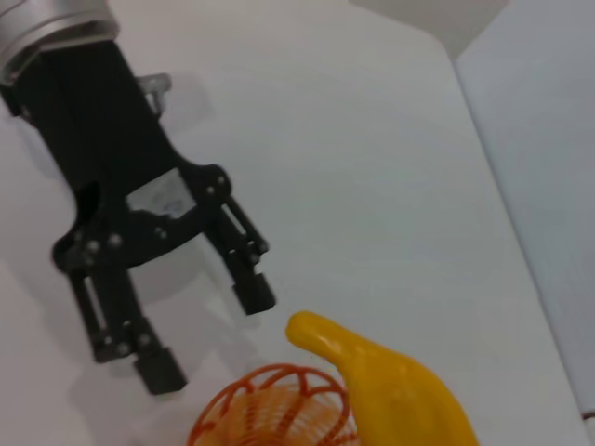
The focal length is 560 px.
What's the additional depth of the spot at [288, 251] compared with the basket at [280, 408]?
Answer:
Around 93 mm
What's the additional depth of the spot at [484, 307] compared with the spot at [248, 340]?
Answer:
Around 113 mm
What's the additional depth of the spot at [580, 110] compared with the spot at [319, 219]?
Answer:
Around 74 mm
